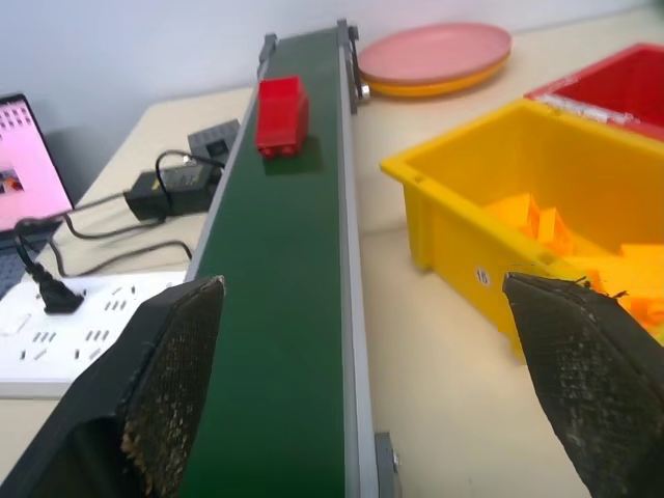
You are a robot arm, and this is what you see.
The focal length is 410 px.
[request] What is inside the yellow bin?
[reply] Several orange pieces are inside the yellow bin.
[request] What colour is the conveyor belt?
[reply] The conveyor belt is dark green.
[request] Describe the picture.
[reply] A gripper's two dark fingers frame a conveyor belt carrying a red object, with a power strip, black adapter and laptop on the left and plastic bins and stacked round plates on the right.
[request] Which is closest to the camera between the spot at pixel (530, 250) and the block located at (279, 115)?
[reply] The spot at pixel (530, 250).
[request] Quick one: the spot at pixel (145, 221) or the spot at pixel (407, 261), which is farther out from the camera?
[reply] The spot at pixel (145, 221).
